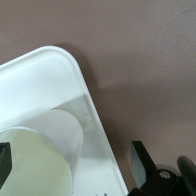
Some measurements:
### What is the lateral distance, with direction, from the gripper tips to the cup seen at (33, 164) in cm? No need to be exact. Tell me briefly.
It's 4 cm left.

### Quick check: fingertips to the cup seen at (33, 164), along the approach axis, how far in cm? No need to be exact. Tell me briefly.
Around 2 cm to go.

